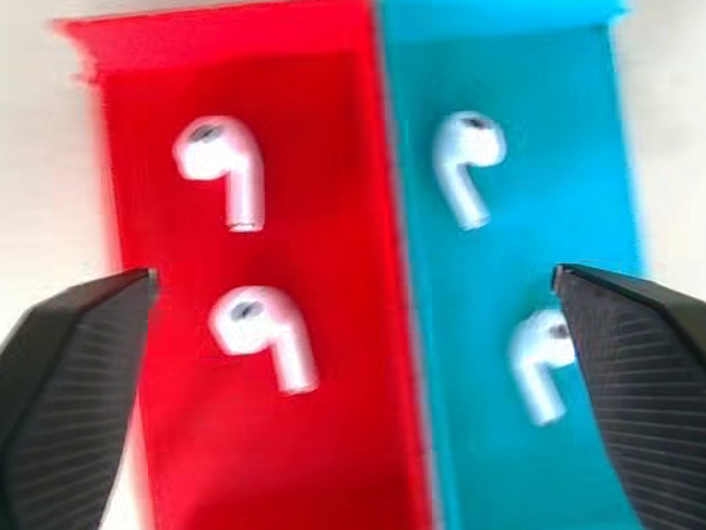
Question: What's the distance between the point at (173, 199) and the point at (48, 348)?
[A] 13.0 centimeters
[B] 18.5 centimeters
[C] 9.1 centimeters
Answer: [A] 13.0 centimeters

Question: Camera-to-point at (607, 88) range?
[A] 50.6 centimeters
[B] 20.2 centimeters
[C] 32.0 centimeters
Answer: [B] 20.2 centimeters

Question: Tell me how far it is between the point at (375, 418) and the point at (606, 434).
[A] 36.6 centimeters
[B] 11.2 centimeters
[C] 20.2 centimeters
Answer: [B] 11.2 centimeters

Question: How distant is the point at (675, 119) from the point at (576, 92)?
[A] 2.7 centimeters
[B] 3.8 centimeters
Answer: [B] 3.8 centimeters

